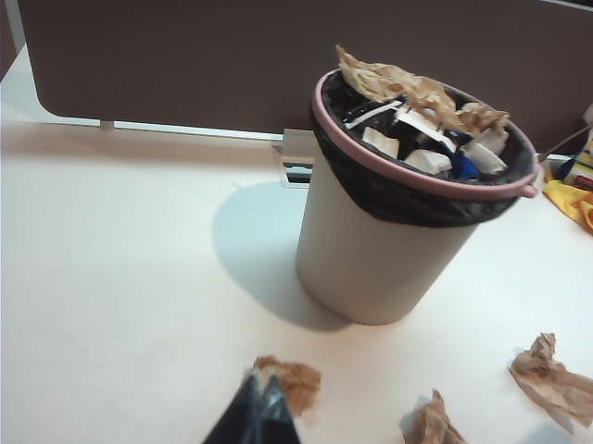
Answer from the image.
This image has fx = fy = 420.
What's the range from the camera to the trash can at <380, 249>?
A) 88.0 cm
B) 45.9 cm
B

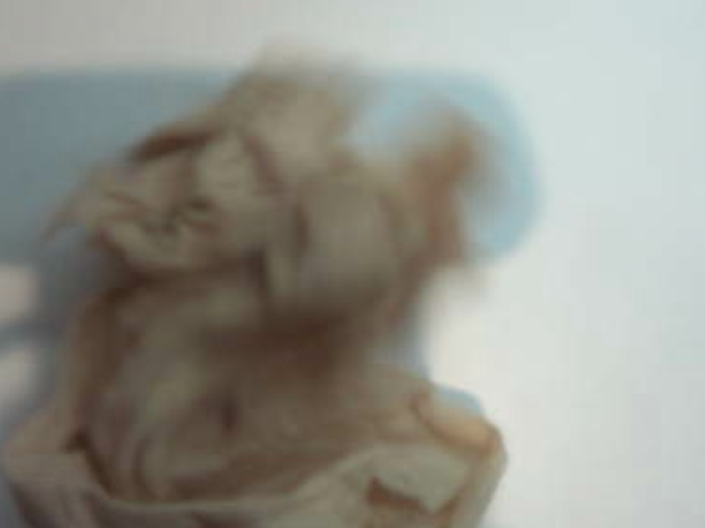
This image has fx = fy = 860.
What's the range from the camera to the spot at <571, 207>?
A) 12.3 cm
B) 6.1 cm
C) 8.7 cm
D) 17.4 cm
A

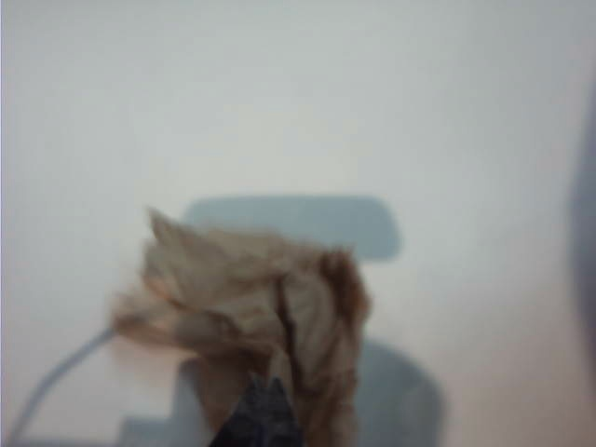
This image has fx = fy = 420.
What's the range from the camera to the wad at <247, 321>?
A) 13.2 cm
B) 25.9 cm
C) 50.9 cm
A

